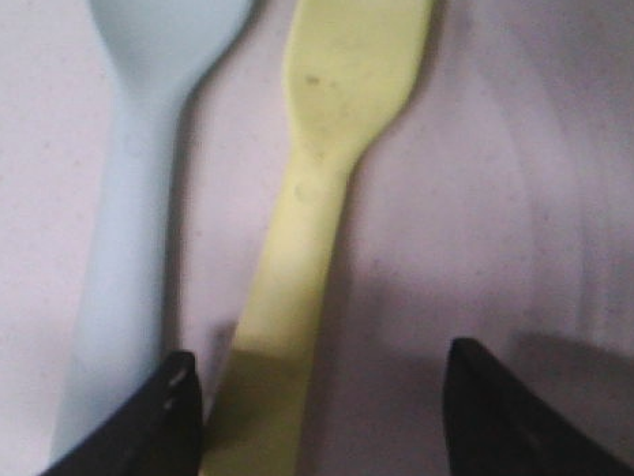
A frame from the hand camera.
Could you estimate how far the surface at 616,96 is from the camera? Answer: Close to 12.0 cm.
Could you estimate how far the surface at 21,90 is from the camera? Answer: Close to 12.8 cm.
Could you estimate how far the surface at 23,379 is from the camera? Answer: Close to 13.2 cm.
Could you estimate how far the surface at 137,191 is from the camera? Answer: Close to 12.2 cm.
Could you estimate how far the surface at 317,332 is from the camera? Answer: Close to 12.3 cm.
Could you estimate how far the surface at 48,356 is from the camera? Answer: Close to 13.1 cm.
